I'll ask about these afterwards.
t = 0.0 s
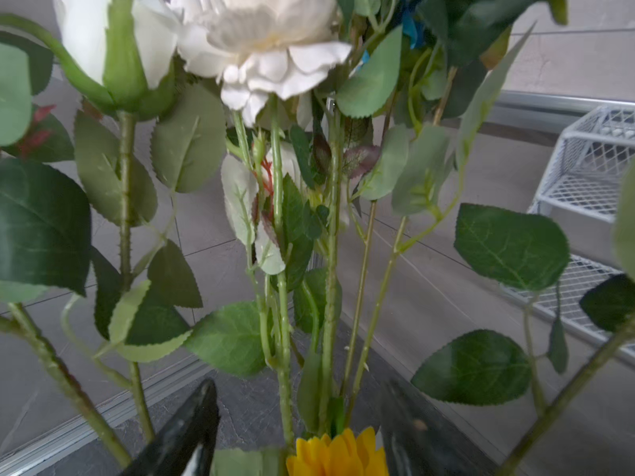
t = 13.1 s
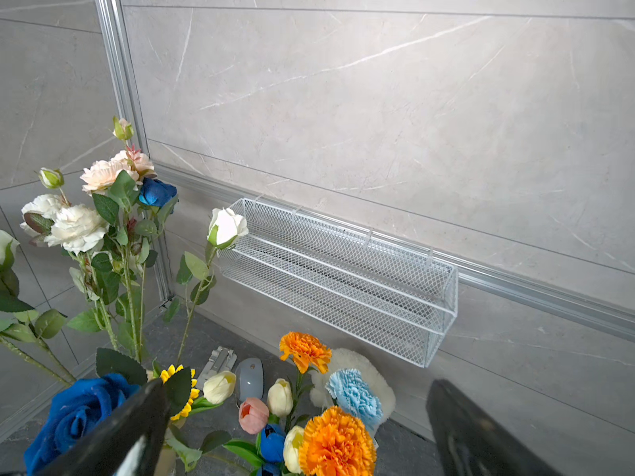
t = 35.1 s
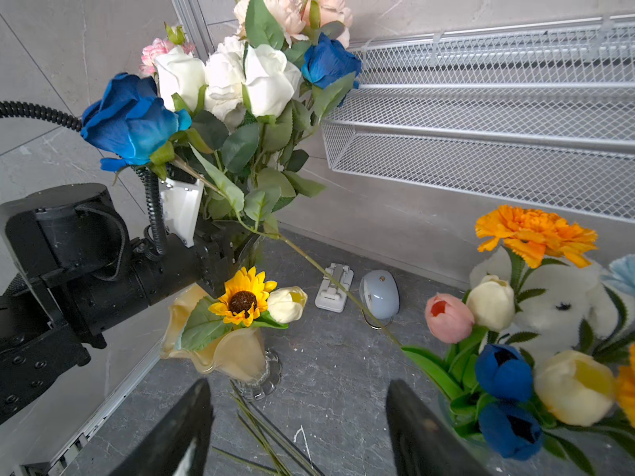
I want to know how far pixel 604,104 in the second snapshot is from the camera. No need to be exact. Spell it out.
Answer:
Thirteen inches.
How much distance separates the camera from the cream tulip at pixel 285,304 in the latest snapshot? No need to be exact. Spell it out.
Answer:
Eleven inches.
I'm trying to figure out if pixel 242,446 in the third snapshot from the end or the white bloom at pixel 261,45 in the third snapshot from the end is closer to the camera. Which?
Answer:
The white bloom at pixel 261,45 in the third snapshot from the end.
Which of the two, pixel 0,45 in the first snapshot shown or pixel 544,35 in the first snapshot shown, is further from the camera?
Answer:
Pixel 544,35 in the first snapshot shown.
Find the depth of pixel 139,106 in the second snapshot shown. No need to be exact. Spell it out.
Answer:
Twenty-five inches.
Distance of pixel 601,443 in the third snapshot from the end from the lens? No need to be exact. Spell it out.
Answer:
Thirteen inches.
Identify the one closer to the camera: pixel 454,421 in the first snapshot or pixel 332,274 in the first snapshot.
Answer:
Pixel 332,274 in the first snapshot.
